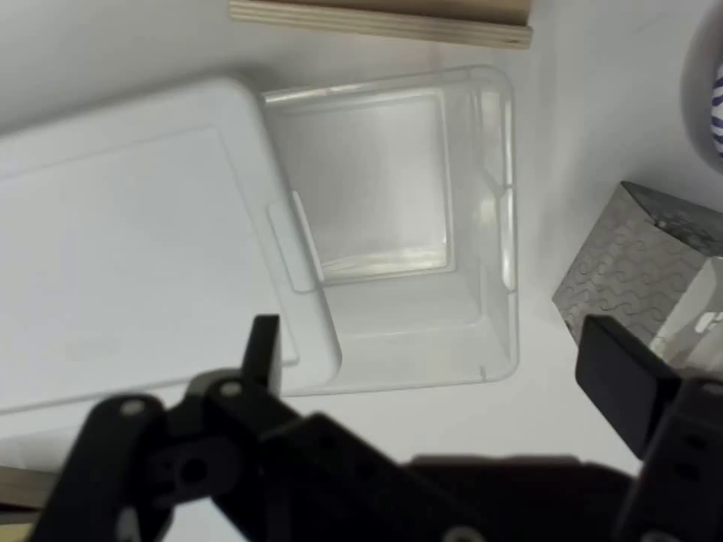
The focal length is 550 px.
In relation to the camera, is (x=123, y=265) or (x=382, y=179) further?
(x=382, y=179)

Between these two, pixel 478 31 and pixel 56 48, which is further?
pixel 56 48

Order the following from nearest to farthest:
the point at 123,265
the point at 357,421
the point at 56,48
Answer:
the point at 123,265, the point at 56,48, the point at 357,421

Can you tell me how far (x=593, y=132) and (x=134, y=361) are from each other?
365 mm

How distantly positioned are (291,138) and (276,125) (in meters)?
0.014

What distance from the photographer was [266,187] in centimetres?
31.0

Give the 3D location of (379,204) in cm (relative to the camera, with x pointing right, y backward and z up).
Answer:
(1.4, -44.4, 5.3)

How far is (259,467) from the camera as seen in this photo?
3.79 inches

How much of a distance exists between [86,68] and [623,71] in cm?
39.0

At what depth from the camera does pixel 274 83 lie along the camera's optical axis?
1.338ft

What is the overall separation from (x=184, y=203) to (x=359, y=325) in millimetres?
222

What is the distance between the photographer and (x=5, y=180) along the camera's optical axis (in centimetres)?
31.5

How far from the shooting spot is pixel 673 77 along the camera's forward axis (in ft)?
1.304

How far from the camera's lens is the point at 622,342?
0.142 m

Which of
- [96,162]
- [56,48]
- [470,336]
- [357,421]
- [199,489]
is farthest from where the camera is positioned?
[357,421]

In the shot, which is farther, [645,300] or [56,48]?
[56,48]

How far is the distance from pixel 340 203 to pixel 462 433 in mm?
261

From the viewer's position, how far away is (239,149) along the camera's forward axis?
0.301 m

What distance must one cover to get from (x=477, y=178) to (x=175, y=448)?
0.363 m

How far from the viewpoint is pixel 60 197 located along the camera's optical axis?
1.046 feet

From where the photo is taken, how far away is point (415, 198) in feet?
1.445

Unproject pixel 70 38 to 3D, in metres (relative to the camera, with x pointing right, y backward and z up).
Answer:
(-0.217, -0.398, 0.173)

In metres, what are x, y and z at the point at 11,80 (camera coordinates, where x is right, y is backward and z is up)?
(-0.272, -0.413, 0.149)
